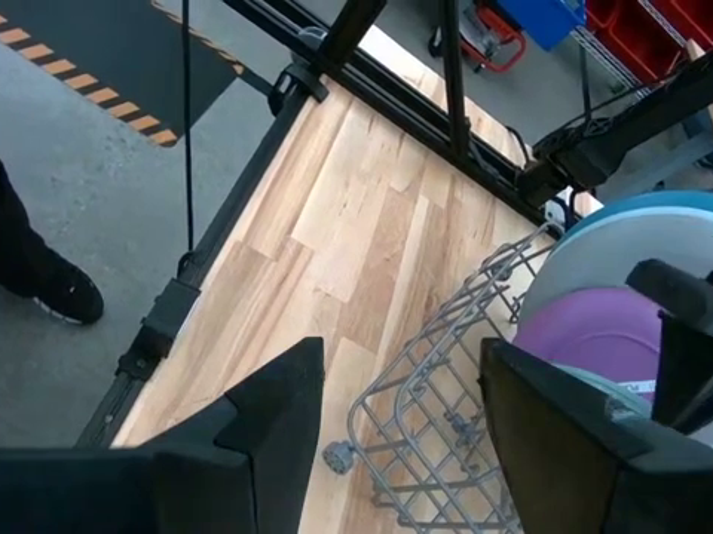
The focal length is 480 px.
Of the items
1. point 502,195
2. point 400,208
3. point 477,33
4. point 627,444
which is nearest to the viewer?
point 627,444

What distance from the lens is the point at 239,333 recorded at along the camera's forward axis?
41.5 centimetres

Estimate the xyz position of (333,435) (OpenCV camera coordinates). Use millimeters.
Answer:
(-20, 148, 419)

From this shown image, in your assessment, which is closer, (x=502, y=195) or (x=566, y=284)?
(x=566, y=284)

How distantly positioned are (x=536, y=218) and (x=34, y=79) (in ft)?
4.19

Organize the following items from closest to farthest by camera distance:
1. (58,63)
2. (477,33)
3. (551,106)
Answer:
(58,63) < (477,33) < (551,106)

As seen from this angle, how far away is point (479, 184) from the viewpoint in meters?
0.71

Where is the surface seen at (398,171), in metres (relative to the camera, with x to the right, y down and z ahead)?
(0.055, -0.125, 0.627)

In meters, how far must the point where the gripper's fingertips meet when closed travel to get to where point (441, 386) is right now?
0.42

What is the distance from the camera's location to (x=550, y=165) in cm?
67.8

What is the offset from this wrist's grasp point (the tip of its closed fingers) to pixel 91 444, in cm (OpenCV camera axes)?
(-19.2, 10.2, 21.5)

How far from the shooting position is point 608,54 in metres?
3.03

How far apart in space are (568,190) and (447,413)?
463 millimetres

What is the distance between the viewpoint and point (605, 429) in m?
0.06

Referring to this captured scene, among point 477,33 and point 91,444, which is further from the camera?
point 477,33

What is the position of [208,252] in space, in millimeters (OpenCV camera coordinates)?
(-134, -13, 433)

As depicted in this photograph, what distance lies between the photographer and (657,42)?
9.553 feet

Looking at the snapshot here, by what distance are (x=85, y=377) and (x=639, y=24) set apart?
11.447ft

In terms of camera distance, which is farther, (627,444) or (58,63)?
(58,63)

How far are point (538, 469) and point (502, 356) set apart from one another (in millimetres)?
21

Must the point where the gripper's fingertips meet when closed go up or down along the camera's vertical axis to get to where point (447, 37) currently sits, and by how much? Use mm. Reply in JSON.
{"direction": "up", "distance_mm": 289}

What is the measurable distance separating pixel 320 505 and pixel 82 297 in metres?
0.84

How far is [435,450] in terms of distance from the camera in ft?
1.53

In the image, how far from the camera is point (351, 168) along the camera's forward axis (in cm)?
58.3

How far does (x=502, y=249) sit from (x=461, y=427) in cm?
27.1

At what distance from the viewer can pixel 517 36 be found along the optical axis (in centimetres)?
245.6

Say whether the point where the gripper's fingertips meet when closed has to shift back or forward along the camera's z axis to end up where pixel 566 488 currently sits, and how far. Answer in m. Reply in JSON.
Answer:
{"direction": "back", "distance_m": 0.039}
